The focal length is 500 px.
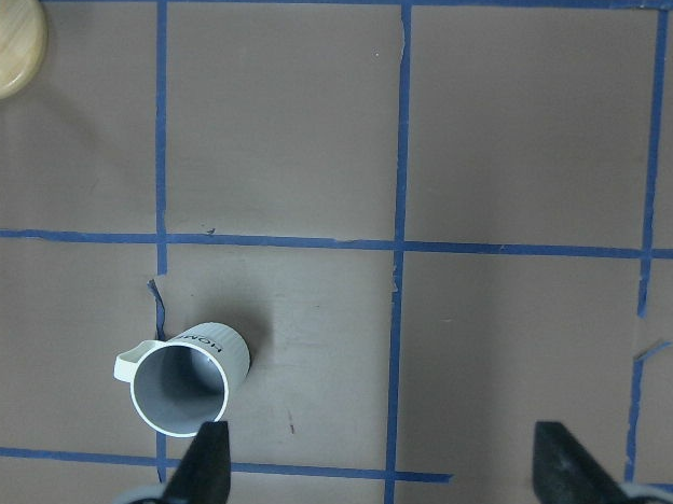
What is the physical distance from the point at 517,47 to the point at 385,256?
9.34 inches

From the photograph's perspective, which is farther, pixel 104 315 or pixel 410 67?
pixel 104 315

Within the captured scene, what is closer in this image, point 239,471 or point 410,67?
point 410,67

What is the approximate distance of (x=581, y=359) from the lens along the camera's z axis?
1.629 feet

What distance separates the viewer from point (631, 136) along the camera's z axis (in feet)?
1.57

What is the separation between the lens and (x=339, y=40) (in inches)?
19.21

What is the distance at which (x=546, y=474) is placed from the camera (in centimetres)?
13.6

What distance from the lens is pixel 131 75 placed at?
50.0cm

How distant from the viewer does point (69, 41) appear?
50.1cm

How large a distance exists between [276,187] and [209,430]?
1.249 ft

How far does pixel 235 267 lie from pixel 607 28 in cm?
42.9

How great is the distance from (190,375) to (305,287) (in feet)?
0.50

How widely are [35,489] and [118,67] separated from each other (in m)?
0.46

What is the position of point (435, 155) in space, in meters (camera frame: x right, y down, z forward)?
(0.097, -0.095, 0.491)

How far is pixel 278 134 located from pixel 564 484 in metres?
0.43

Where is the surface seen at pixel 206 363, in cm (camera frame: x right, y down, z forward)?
(-13.4, 11.5, 51.5)

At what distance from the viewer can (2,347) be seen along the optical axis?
0.53 metres

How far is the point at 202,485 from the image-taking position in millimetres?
117

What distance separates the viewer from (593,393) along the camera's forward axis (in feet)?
1.63

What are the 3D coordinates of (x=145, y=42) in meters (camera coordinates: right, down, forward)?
(-0.190, -0.208, 0.497)
